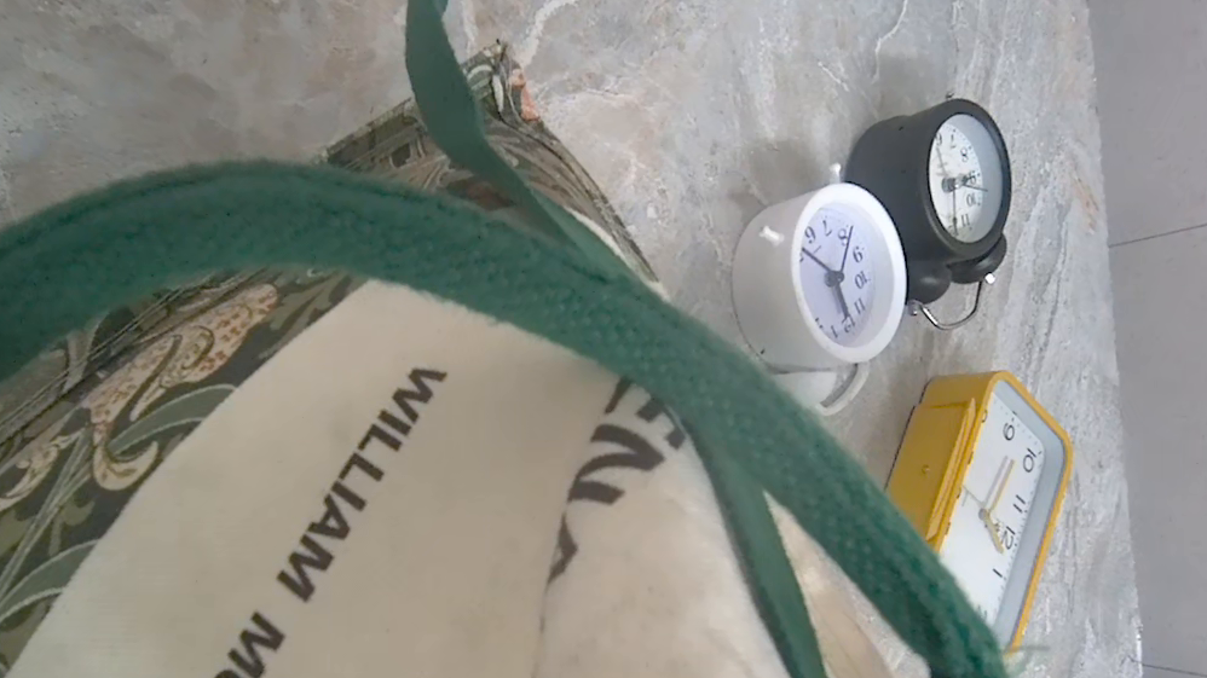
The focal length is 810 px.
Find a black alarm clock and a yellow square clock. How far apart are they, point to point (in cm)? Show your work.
Black alarm clock: at (929, 161), depth ≈ 43.8 cm
Yellow square clock: at (977, 477), depth ≈ 49.2 cm
Difference across the image ≈ 17.1 cm
Depth difference = 49.2 - 43.8 = 5.4 cm
Distance = √(difference across the image² + depth difference²) = √(17.1² + 5.4²) = 17.9 cm
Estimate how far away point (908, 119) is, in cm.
45.5
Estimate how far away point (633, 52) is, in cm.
39.4
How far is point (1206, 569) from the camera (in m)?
0.618
